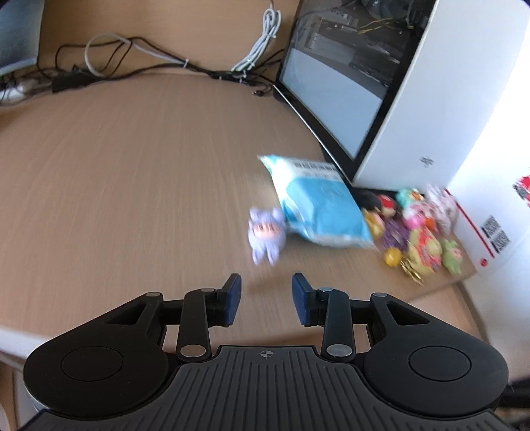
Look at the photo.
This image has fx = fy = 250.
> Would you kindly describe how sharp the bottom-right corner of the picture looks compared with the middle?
Blurrier than the middle
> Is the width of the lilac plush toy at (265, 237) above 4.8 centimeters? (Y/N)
N
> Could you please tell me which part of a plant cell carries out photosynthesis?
Photosynthesis takes place in the chloroplasts.
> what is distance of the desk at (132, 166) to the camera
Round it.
24 centimeters
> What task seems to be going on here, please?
Picking up small items from a desk
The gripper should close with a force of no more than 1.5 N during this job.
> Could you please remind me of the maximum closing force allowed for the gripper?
The gripper may close with a force of no more than 1.5 N.
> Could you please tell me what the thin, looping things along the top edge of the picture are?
Cables
